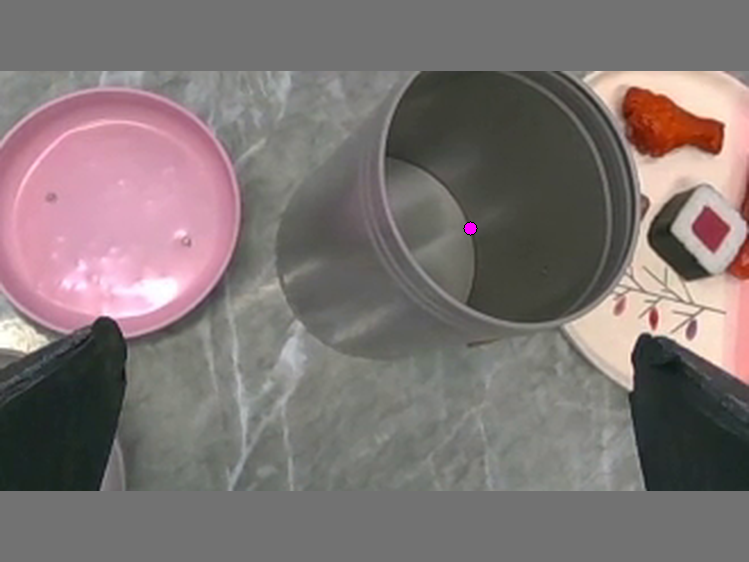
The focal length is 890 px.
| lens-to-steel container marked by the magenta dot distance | 470 mm |
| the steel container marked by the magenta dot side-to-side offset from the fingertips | 35 mm right |
